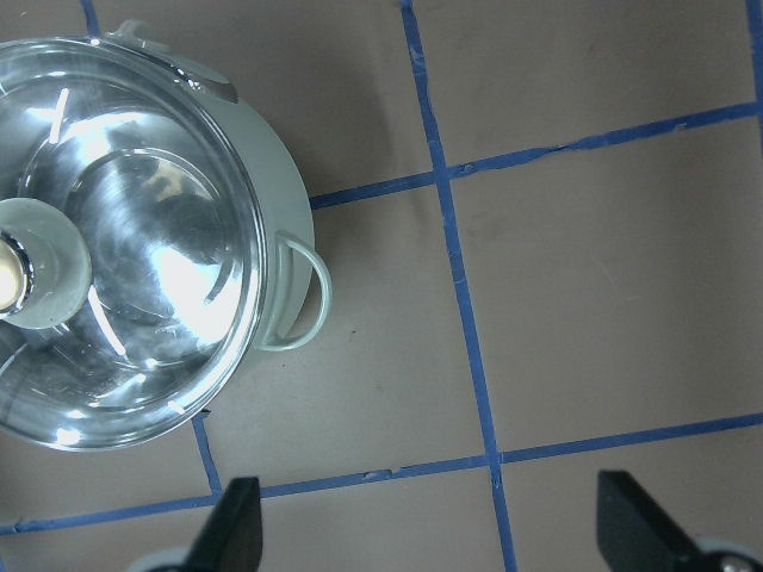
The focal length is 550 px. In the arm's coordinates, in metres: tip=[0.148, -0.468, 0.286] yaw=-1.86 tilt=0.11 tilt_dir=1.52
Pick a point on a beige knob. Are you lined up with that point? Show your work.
Beige knob: pixel (12, 267)
Where the gripper would land: (436, 316)
Offset right in the image ≈ -0.198 m
Offset up in the image ≈ 0.059 m
Image right, in the arm's axes = (cos(yaw), sin(yaw)) = (cos(-1.86), sin(-1.86)) = (-0.285, -0.958)
Image up, in the arm's axes = (-sin(yaw), cos(yaw)) = (0.958, -0.285)
Move = offset right × image right + offset up × image up = -0.198 × (-0.285, -0.958) + 0.059 × (0.958, -0.285) = (0.113, 0.173) m
Goal = tip + move = (0.148, -0.468) + (0.113, 0.173) = (0.261, -0.295) m
Distance to move = √(0.113² + 0.173²) = 0.207 m
Lined up (within 0.02 m)? 0.207 ≥ 0.02, so no
